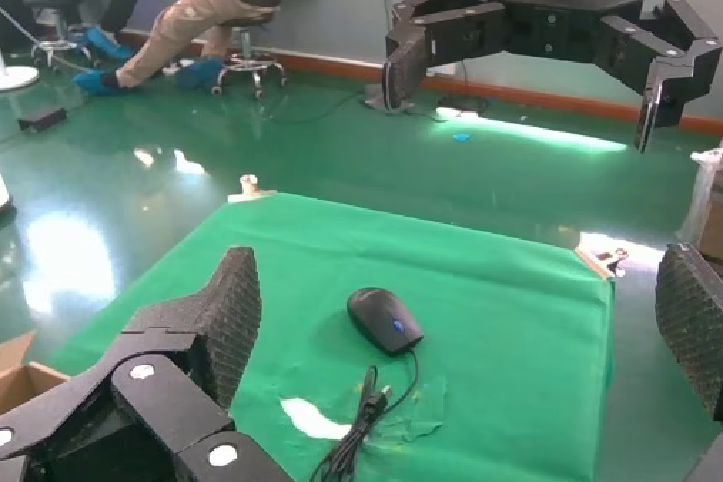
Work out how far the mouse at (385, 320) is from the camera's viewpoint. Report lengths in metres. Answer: 0.71 m.
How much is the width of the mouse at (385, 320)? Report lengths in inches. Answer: 2 in.
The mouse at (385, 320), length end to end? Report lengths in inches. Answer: 4 in.
